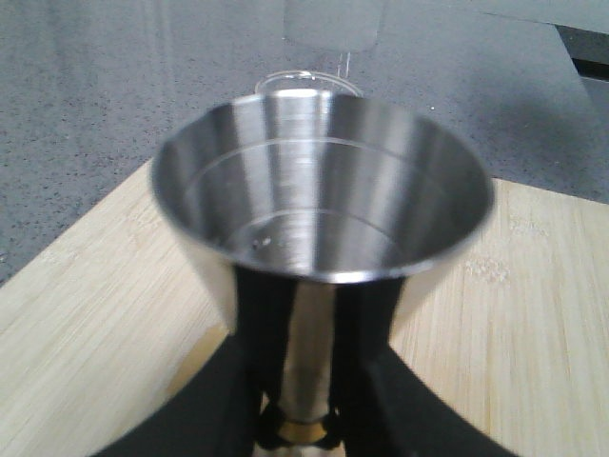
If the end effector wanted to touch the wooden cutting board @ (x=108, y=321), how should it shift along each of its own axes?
left: 7.3 centimetres, down: 3.1 centimetres, forward: 5.7 centimetres

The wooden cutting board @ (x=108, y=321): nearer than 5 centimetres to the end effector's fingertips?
nope

